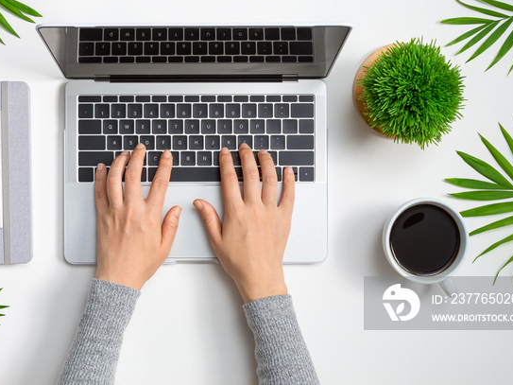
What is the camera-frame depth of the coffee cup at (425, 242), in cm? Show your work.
Edges: (425, 198), (425, 284)
Physical size across the line of sight ≈ 13.6 cm
Size in the image = 284 − 198 = 86 px
Focal length ≈ 430 px
Distance = focal length × physical size ÷ size in the image = 430 × 13.6 ÷ 86 = 68.0 cm
